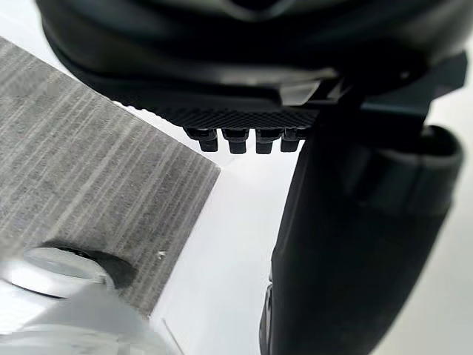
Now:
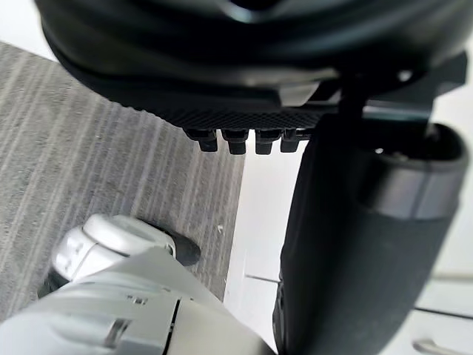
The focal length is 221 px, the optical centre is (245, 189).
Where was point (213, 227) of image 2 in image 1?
[153, 252]
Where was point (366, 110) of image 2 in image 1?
moved
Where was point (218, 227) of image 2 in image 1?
[159, 253]
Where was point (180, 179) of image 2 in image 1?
[130, 193]
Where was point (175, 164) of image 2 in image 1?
[129, 176]
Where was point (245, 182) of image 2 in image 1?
[204, 210]
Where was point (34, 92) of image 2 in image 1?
[5, 81]
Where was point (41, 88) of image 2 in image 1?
[12, 79]
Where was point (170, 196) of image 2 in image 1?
[112, 209]
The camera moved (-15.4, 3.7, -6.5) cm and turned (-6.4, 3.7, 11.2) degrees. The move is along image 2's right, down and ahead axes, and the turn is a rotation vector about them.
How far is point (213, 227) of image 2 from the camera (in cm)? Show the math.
Same point in image 1: (153, 252)
Lens distortion: small
Corrected for the turn = (153, 252) rotated by (6.4, -3.7, -11.2) degrees = (151, 245)
Shift in x = 151 - 213 = -62 px
Pixels from centre = 151 - 245 = -94 px
Depth = (focal length * move right - pixels from centre * move ahead) / shift = (221 * (-15.4) - (-94) * (-6.5)) / (-62) = (-3403.4 - 611) / (-62) = -4014.4 / (-62) = 64.7 cm
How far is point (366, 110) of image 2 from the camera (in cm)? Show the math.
Same point in image 1: it moved, so can't triangulate
Depth ≈ 4.8 cm
